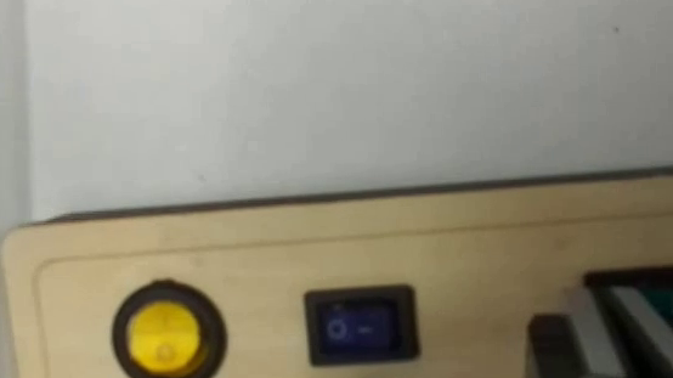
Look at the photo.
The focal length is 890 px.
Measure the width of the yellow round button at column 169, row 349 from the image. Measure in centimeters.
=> About 1.5cm
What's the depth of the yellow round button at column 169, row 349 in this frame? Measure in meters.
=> About 0.170m
